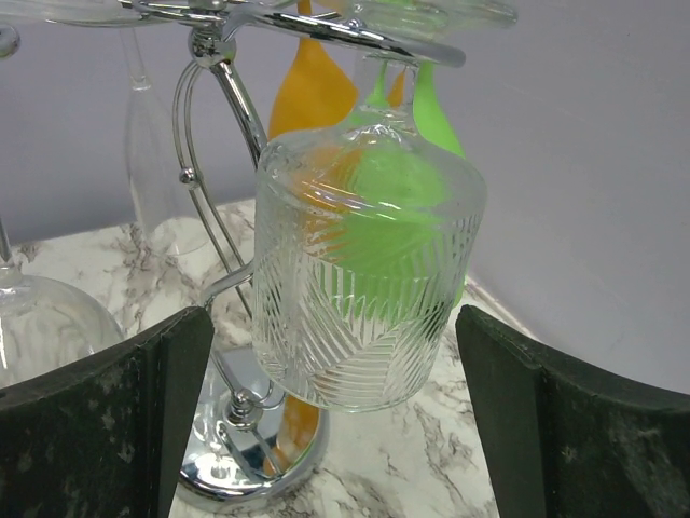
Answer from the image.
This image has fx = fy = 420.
Query: How far away does pixel (x=274, y=471) sit from the point where this was shot? Give it in inches.
Result: 13
Query: How far away does pixel (x=70, y=165) sit from the point where this was shot? Give it in inches.
Result: 21
Query: How far away does pixel (x=416, y=441) sit from the point where this was shot? Give it in inches.
Result: 15
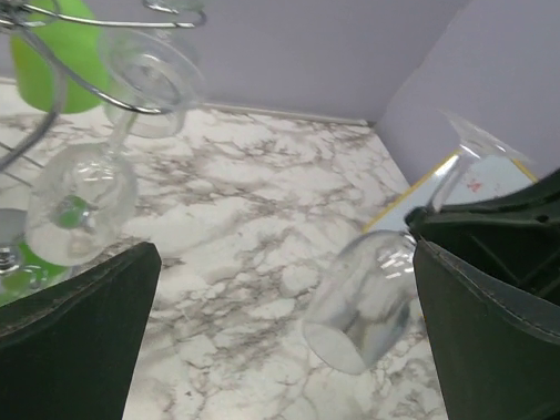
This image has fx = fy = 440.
Query: How far away does pixel (x=362, y=197) sit from the point where this was shot? Give it in inches.
Result: 34
Query: How far away does pixel (x=17, y=114) sit from the point where this was shot? Give it in inches.
Result: 25
Query: How far away does pixel (x=226, y=136) sit from the point where this was shot? Give it in inches.
Result: 31
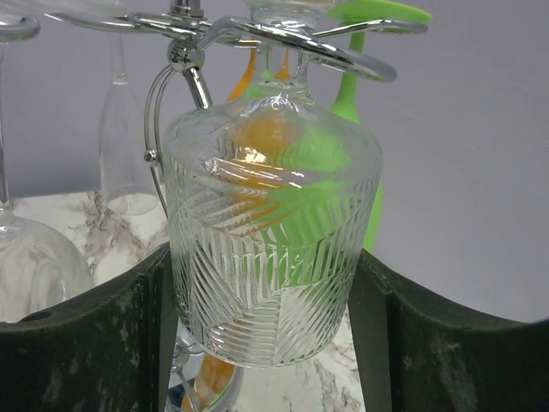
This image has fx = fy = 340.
Query: How far away does pixel (x=481, y=89) sit from the point where this was shot? Give it in inches.
Result: 14
Query: How far away does pixel (x=98, y=75) sit from the point where this was shot? Give it in inches.
Result: 20
Query: How far away does pixel (x=218, y=349) sit from the point where this was shot? Give it in inches.
Result: 4
